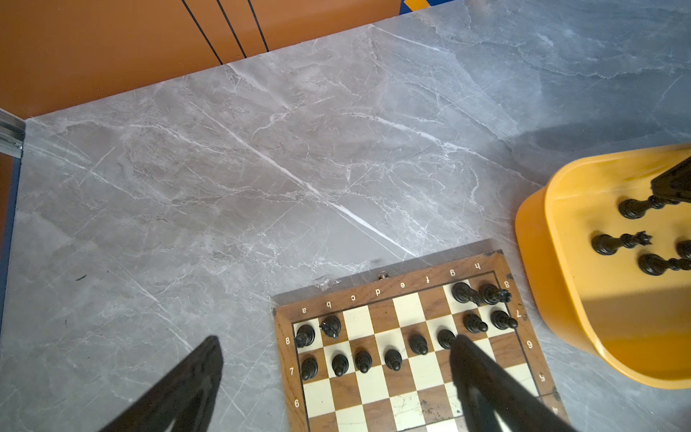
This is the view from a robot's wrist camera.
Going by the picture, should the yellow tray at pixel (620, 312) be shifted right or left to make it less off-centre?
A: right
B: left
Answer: B
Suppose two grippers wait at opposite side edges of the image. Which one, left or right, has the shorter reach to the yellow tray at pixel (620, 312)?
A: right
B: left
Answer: A
